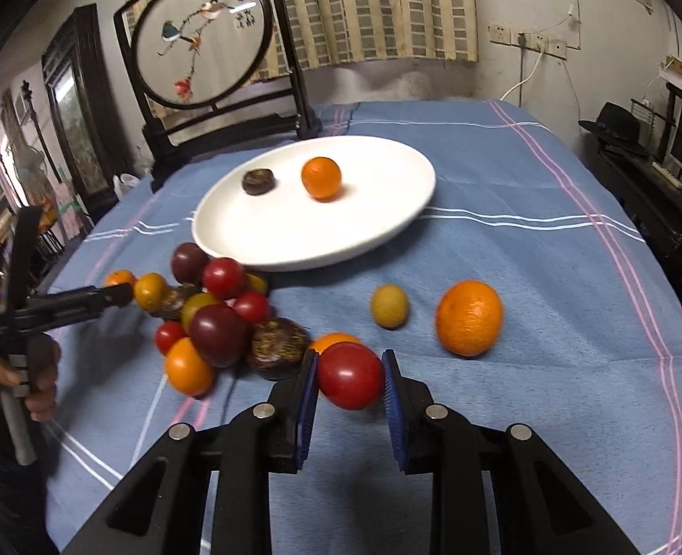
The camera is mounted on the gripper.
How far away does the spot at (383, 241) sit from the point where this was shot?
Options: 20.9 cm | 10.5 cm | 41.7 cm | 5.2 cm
20.9 cm
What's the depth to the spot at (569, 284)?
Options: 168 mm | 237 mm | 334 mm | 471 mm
168 mm
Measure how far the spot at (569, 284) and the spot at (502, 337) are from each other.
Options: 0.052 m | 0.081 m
0.081 m
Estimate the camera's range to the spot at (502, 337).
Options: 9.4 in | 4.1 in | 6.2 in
6.2 in
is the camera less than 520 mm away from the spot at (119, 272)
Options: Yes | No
Yes
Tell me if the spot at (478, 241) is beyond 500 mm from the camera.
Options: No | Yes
No
